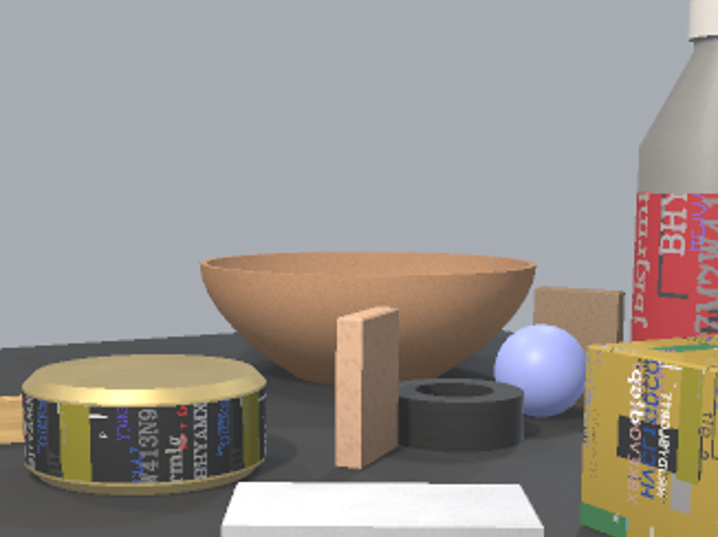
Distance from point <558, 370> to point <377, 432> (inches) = 4
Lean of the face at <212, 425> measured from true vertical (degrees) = 0
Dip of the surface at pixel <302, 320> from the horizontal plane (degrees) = 57
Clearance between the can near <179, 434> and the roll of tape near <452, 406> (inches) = 2
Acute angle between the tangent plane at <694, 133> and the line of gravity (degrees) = 27
